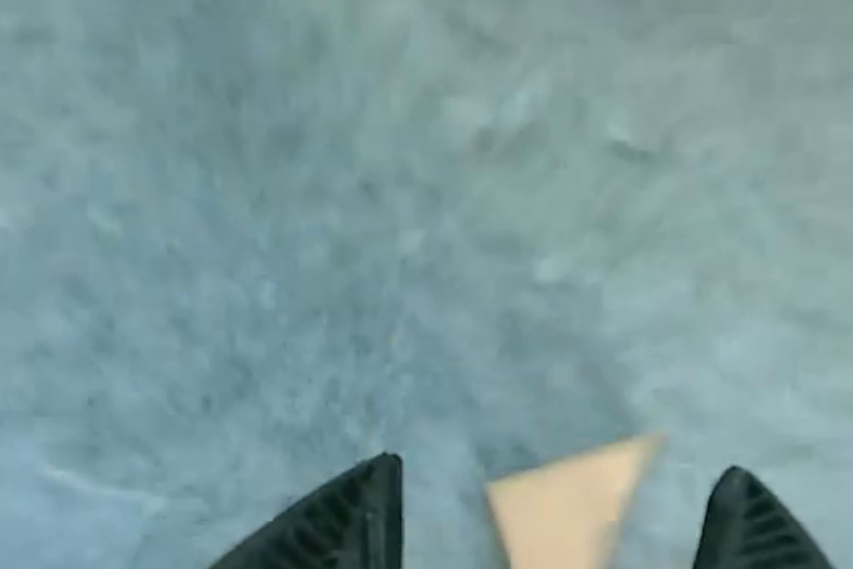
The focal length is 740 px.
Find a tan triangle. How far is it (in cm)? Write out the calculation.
Position in the image: (557, 510)
Edge pixels: (490, 502), (610, 553)
Apparent span = √((610 - 490)² + (553 - 502)²) = 130 px
Real span ≈ 2.6 cm
Depth = focal length × real span / apparent span = 740 × 2.6 / 130 = 14.8 cm
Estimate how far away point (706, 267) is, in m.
0.158
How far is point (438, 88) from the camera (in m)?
0.166
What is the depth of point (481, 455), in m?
0.152
